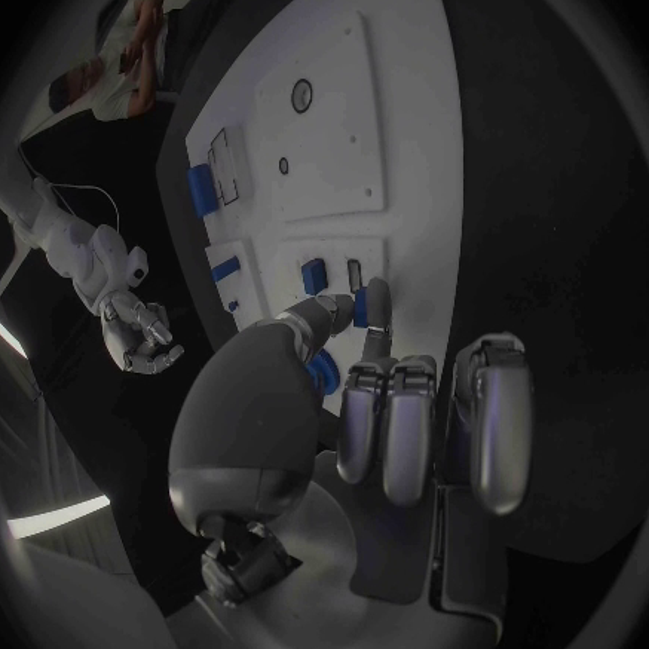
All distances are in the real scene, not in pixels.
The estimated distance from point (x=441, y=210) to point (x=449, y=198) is 0.8 cm.
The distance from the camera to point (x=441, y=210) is 10.6 cm.
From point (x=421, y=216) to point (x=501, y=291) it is 6.8 cm.
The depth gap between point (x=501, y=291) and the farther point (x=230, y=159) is 8.0 cm.
